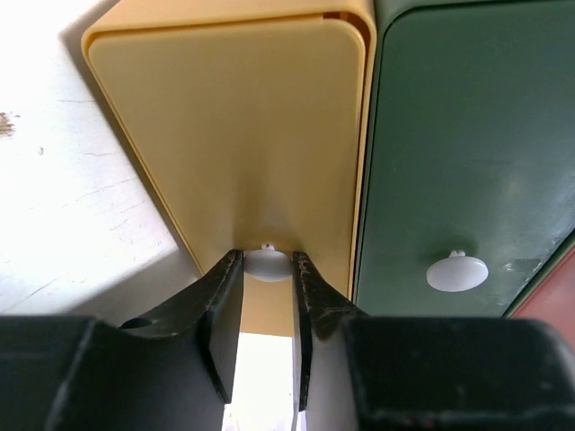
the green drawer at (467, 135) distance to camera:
9 cm
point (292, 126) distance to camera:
10 cm
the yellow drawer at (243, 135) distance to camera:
10 cm
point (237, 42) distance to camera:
8 cm
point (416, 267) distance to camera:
14 cm
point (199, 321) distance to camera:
8 cm
